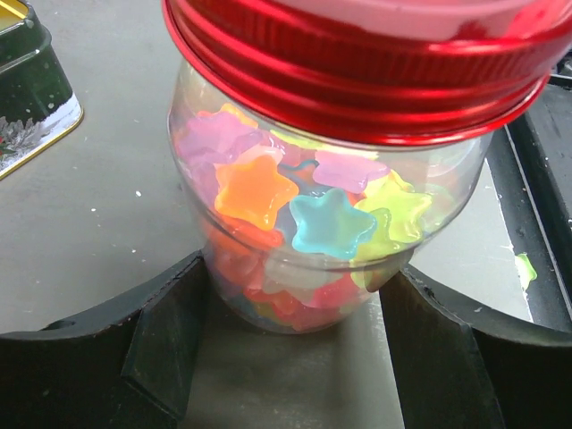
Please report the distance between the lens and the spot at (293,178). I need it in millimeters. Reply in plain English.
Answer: Somewhere near 80 mm.
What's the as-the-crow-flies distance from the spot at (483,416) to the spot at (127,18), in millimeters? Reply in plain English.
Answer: About 281 mm, straight-line.
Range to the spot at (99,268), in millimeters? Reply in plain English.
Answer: Maybe 146 mm.
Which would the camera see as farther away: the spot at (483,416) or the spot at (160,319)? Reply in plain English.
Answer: My answer is the spot at (160,319).
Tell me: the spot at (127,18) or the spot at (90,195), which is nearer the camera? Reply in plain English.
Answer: Should be the spot at (90,195).
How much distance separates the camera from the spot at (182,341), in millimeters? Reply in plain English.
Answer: I'd estimate 112 mm.
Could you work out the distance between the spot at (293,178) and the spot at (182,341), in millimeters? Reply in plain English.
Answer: My estimate is 68 mm.
